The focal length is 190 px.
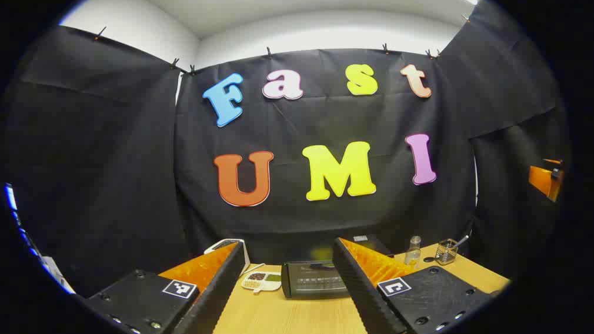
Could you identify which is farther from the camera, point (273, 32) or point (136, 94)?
point (273, 32)

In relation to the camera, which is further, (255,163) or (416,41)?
(416,41)

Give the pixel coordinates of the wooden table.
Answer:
(279, 323)

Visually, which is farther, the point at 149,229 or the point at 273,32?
the point at 273,32

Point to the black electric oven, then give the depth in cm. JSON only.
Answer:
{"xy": [314, 280], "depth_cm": 49.1}

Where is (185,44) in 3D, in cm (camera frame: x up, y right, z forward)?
(159.3, -126.6, 141.6)

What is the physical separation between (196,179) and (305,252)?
68.0cm

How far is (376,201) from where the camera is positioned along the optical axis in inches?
32.09

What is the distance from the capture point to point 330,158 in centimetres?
89.8

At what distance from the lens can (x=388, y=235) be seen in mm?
781

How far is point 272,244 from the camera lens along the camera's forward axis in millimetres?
813

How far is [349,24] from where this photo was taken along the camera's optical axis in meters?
1.443

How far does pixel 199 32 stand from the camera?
1545 millimetres

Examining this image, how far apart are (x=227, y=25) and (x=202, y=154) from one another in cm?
212.4

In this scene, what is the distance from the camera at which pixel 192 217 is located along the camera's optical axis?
86.6cm

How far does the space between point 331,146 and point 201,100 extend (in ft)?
2.744

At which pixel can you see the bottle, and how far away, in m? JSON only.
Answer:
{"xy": [413, 249], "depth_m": 0.491}

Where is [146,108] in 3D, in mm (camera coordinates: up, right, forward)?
(341, -780, 699)

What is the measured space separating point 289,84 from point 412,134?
29.90 inches

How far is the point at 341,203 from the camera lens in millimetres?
833
